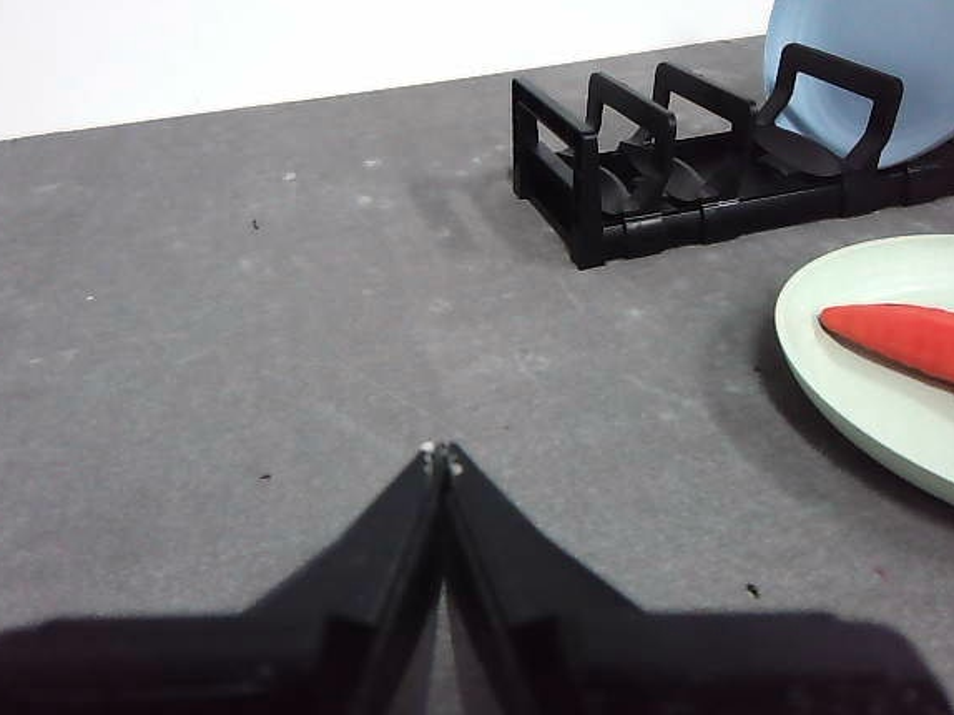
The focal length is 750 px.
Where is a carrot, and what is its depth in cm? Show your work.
Pixel: (914, 336)
Edges: (887, 359), (903, 305)
Size in the image = sqrt((903 - 887)**2 + (359 - 305)**2) = 56 px
Physical size ~ 2.4 cm
Depth = focal length * physical size / size in the image = 750 * 2.4 / 56 = 32.1 cm
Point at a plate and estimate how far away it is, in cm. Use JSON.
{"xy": [899, 416], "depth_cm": 30.4}
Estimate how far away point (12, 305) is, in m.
0.434
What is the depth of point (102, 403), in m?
0.351
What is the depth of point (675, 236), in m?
0.435
